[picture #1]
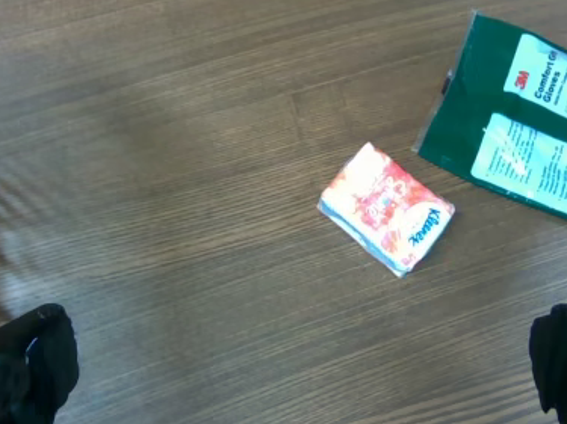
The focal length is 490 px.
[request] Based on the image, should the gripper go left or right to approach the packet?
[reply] right
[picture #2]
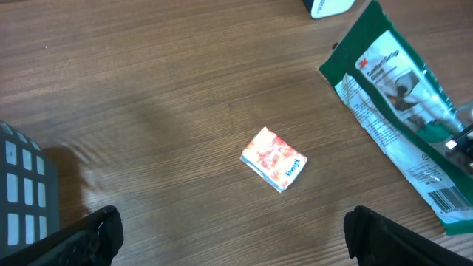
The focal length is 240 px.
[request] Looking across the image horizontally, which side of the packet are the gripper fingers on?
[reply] left
